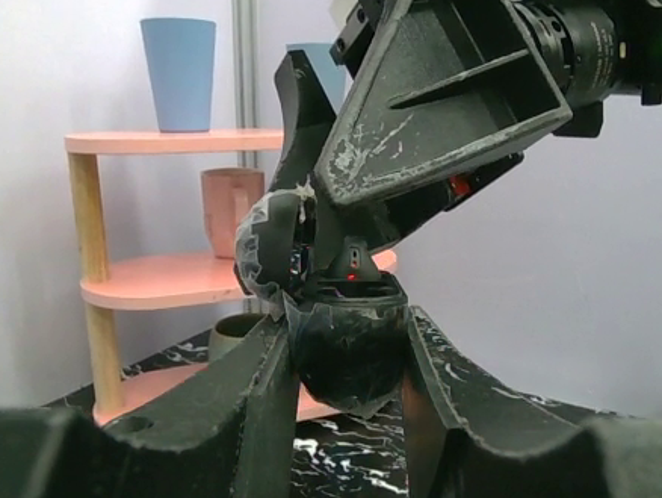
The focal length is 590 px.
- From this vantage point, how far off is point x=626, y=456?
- Maybe 3.3 centimeters.
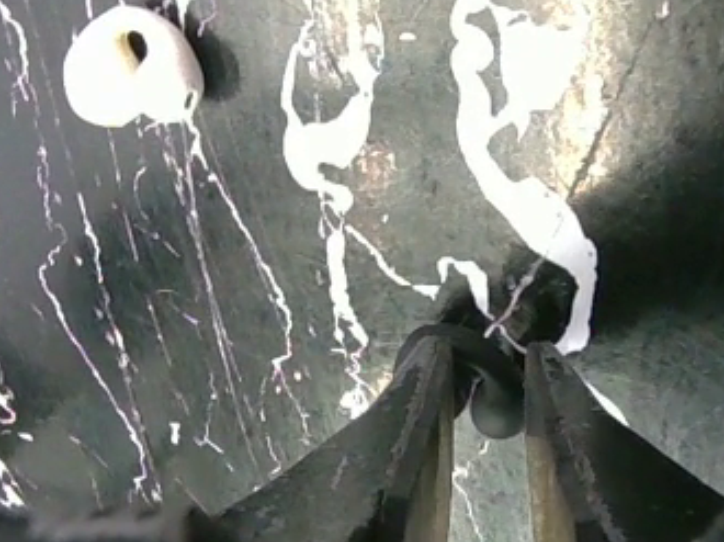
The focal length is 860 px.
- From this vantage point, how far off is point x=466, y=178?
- Maybe 14.8 centimeters.
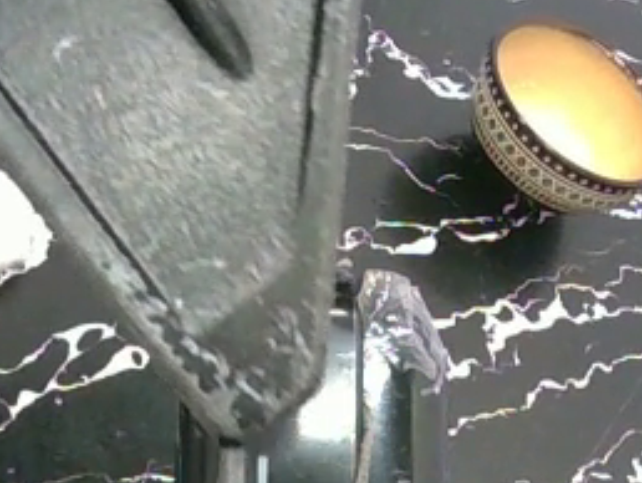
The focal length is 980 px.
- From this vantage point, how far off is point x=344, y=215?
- Maybe 48.1 centimeters.
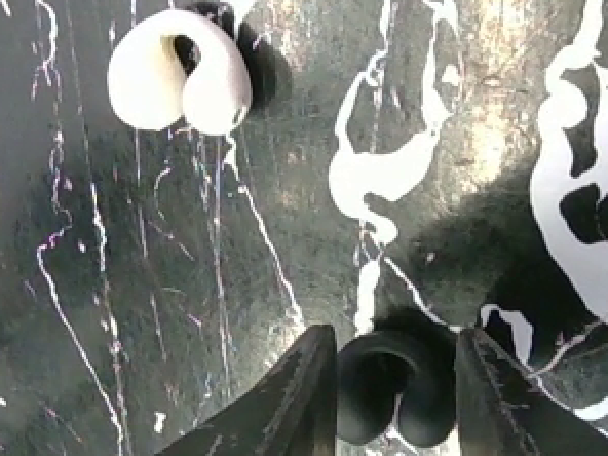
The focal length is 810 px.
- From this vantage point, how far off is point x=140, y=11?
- Maybe 16.5 centimeters.
